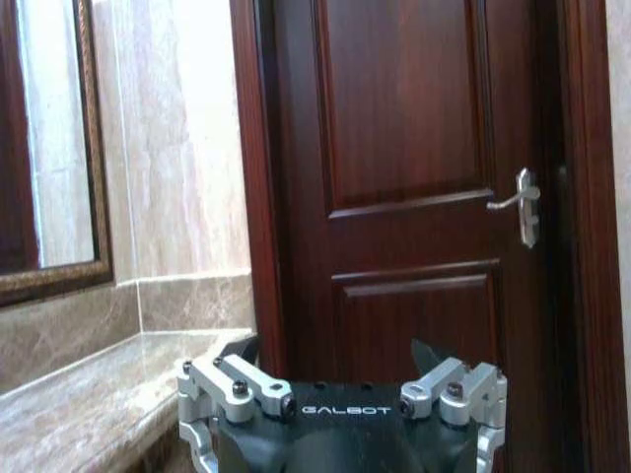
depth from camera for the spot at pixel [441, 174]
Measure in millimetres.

I'd say 879 mm.

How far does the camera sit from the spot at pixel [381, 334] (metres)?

That's 0.937 m.

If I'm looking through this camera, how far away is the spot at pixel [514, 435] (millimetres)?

Roughly 869 mm from the viewpoint.

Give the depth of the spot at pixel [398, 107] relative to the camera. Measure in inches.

Maybe 35.5 in.

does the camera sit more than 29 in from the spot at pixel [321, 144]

Yep.

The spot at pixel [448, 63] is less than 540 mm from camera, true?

Nope.

